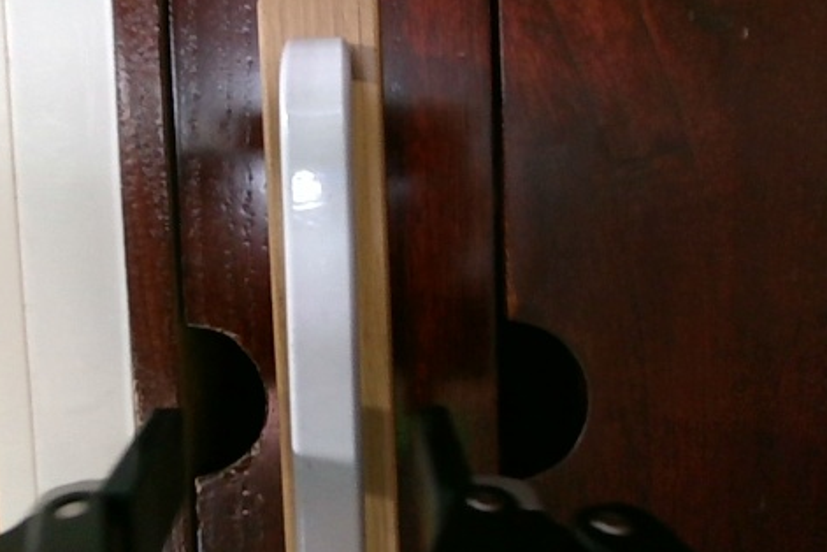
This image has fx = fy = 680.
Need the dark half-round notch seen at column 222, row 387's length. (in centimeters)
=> 3.6 cm.
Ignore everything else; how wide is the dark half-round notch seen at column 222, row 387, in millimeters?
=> 20 mm.
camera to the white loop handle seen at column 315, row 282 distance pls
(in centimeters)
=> 14.0 cm.
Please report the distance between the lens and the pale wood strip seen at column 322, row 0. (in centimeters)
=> 16.3 cm.
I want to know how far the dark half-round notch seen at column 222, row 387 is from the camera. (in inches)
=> 7.1 in.
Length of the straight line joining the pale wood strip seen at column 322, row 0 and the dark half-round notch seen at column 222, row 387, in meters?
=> 0.102 m.
